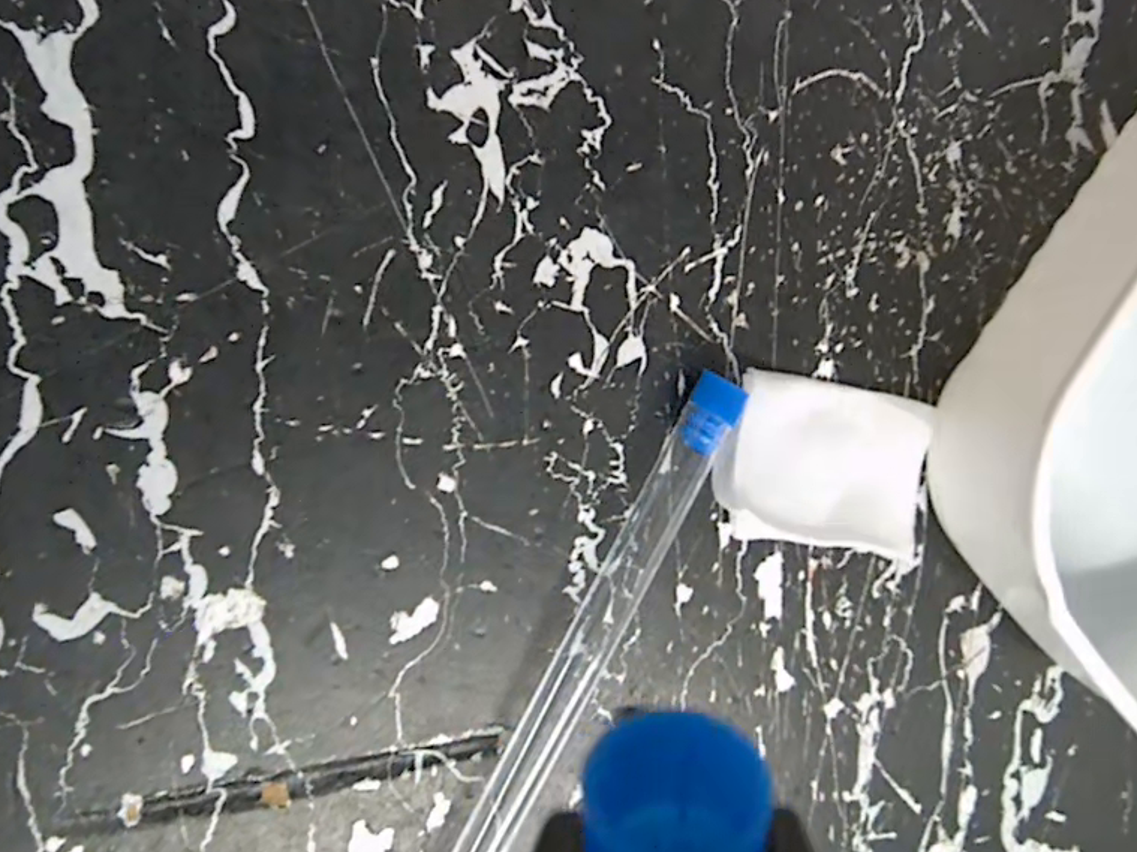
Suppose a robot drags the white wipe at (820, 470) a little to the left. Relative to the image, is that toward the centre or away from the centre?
toward the centre

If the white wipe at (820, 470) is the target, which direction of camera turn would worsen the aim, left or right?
left

